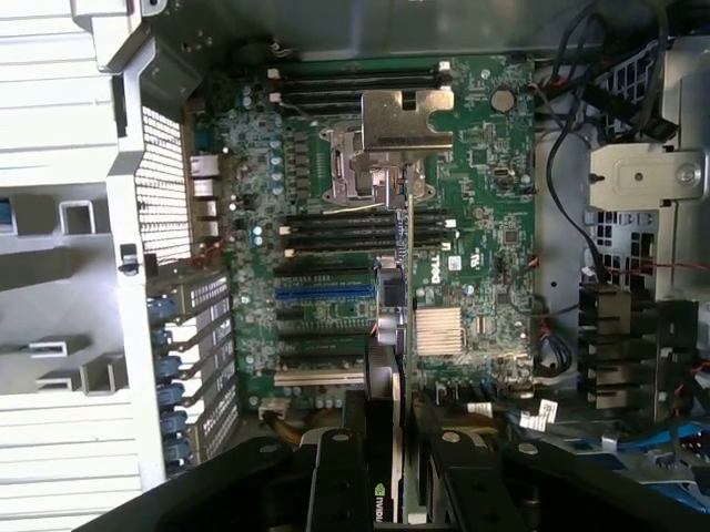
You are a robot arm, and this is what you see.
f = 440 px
How far from the camera would you say the spot at pixel column 64, row 340 is? (in cm) Format: JSON
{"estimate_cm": 41.1}
How much distance separates the camera from the spot at pixel column 288, row 221? (in cm) Format: JSON
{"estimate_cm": 39.0}
The spot at pixel column 93, row 223 is how far from the camera? (in cm) Format: JSON
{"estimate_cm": 38.2}
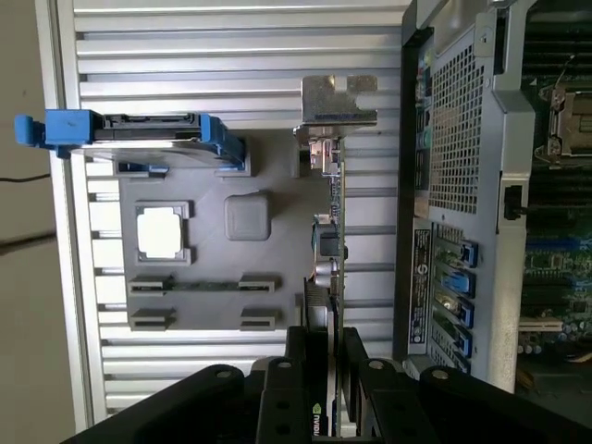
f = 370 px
How far from the camera would you say the spot at pixel column 412, row 136 is? (in cm) Format: JSON
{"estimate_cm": 34.6}
How much distance separates the camera from the spot at pixel column 252, row 68? (in cm) Format: JSON
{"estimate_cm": 35.8}
The spot at pixel column 73, row 374 is how far from the camera? (in cm) Format: JSON
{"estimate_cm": 39.7}
